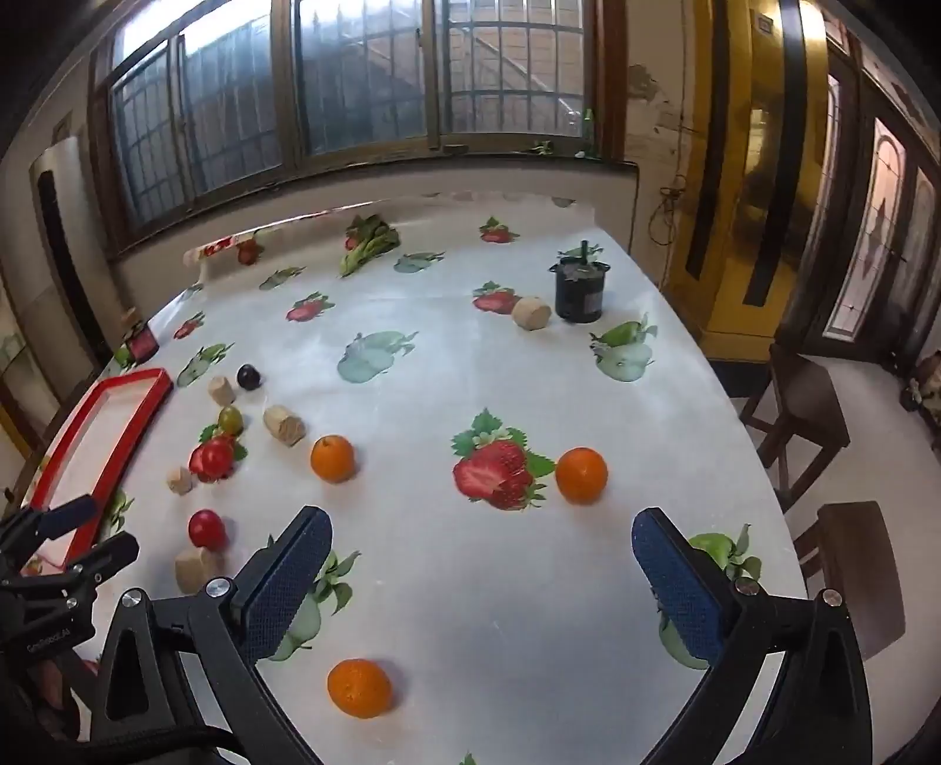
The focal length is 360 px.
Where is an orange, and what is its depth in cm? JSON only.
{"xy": [580, 468], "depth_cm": 22.4}
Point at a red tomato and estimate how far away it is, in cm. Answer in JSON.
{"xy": [207, 529], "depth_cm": 19.5}
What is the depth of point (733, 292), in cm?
106.0
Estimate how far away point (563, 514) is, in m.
0.234
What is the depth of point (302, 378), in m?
0.349
